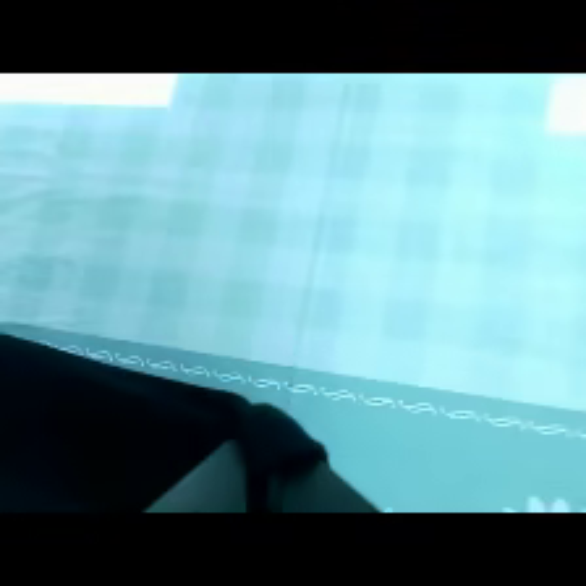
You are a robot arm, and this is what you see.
Between the point at (388, 393) and the point at (66, 252), the one that comes first in depth is the point at (388, 393).
Looking at the point at (139, 139) and the point at (453, 275), the camera sits closer to the point at (453, 275).
The camera sees the point at (147, 317) at a depth of 61.3 cm.
The point at (213, 98) lies at roughly 67.6 cm from the camera.
The scene depth at the point at (215, 302) is 60.2 cm.
From the point at (453, 275) to the point at (139, 139) it is 37.7 cm.
